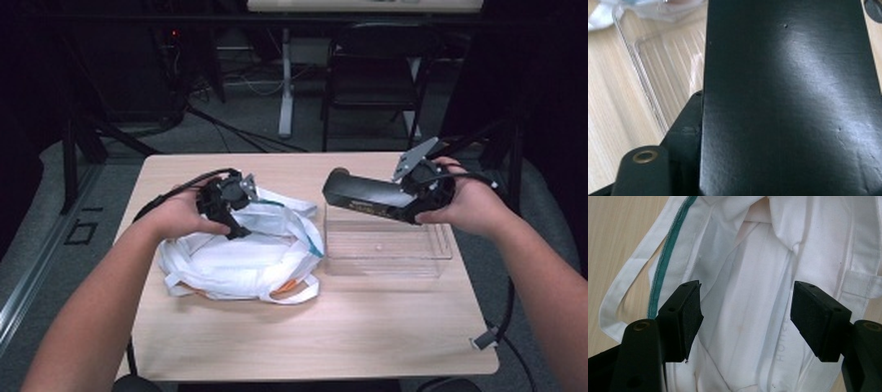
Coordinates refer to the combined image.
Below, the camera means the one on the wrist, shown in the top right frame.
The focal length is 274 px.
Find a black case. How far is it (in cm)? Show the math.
Pixel: (785, 65)
Endpoints: (704, 90), (880, 90)
Size in the image = 880 - 704 = 176 px
Physical size ≈ 5.0 cm
Depth = focal length * physical size / size in the image = 274 * 5.0 / 176 = 7.8 cm
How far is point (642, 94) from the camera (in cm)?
27.1
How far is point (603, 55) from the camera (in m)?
0.27
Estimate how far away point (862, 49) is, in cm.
8.3
